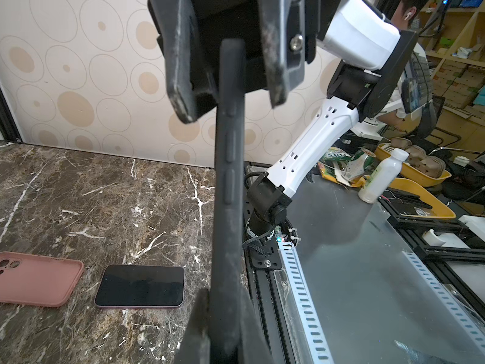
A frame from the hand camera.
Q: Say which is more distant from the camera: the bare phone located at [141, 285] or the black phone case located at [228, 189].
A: bare phone
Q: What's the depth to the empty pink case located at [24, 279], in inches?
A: 13.8
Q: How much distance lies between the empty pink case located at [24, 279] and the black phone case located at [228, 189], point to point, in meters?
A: 0.466
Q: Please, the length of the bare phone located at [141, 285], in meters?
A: 0.146
